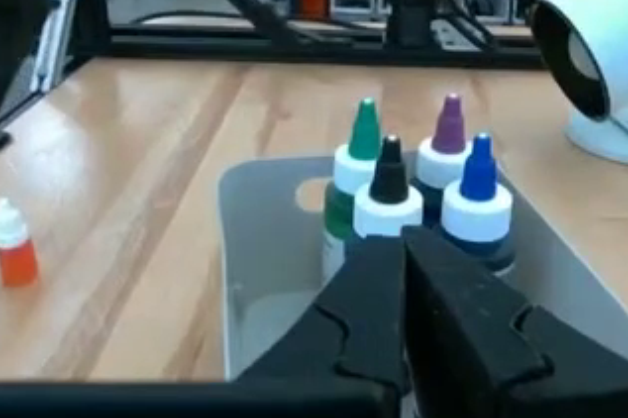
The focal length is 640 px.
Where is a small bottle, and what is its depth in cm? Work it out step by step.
Pixel: (10, 236)
Edges: (3, 198), (23, 287)
Size in pixels = sqrt((23 - 3)^2 + (287 - 198)^2) = 91 px
Real size: about 5.1 cm
Depth = focal length * real size / size in pixels = 640 * 5.1 / 91 = 35.9 cm
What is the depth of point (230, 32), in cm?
74.0
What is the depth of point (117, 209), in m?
0.43
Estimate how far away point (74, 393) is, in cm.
3.6
